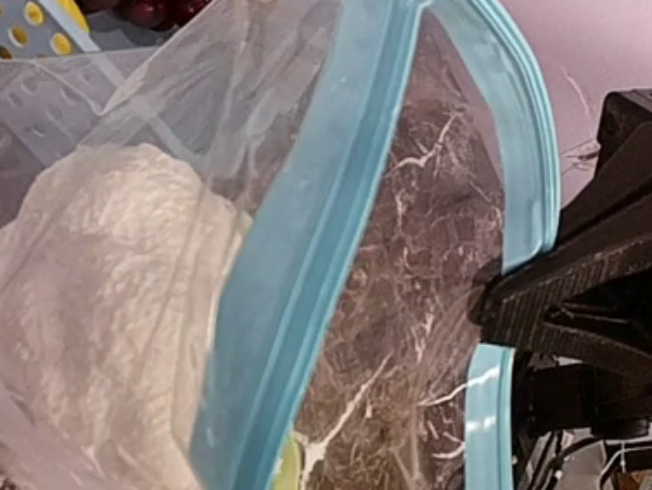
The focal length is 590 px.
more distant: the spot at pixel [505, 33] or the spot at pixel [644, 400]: the spot at pixel [644, 400]
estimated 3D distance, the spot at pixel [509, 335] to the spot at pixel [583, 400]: 42 cm
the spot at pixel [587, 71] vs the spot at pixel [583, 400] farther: the spot at pixel [587, 71]
